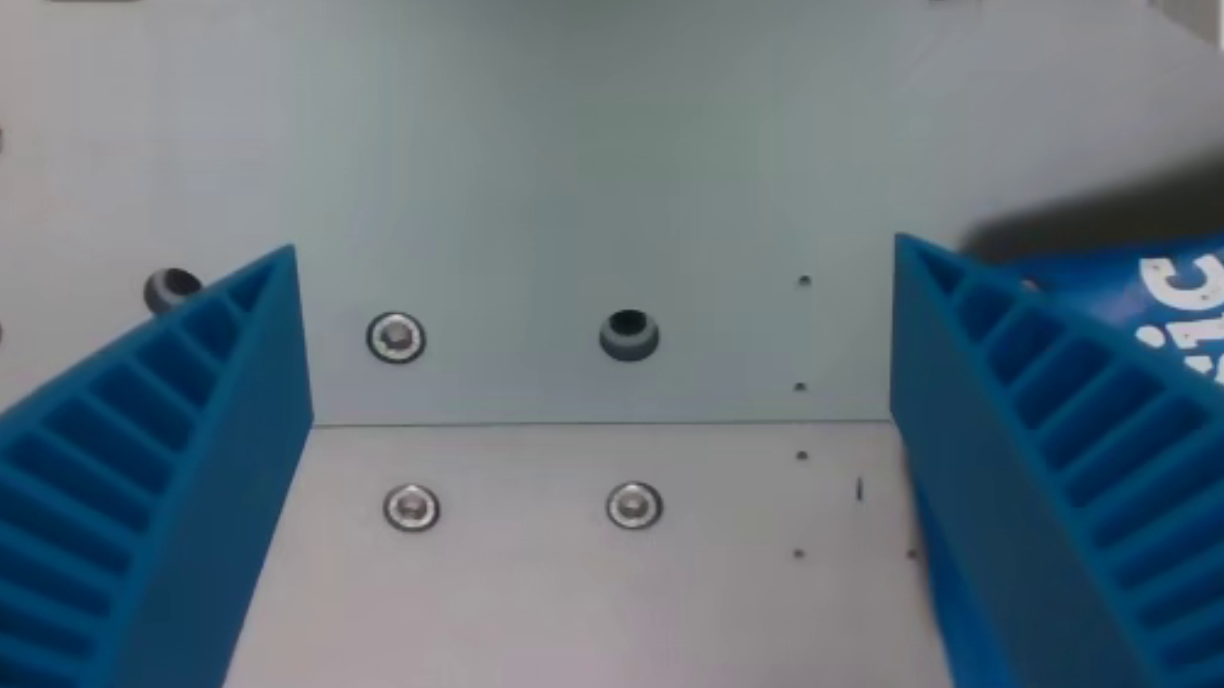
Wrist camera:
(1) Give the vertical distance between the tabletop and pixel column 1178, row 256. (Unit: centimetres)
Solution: 3.8 cm
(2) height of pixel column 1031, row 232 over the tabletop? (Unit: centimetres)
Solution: 0.0 cm
